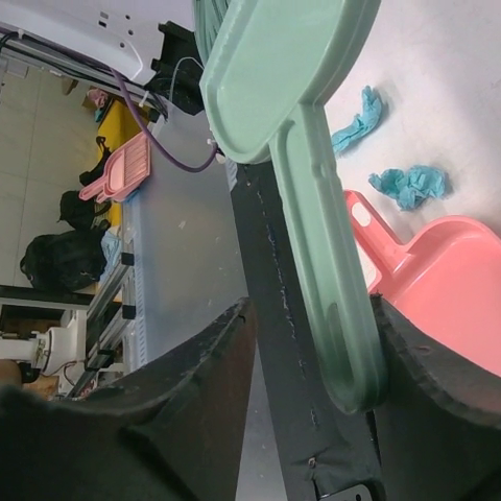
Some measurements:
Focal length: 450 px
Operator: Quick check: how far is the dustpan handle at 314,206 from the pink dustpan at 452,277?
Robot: Close to 23.6 centimetres.
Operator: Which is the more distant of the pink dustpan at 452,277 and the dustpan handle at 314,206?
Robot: The pink dustpan, it's more distant.
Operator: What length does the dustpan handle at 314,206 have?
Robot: I'd say 8.4 centimetres.
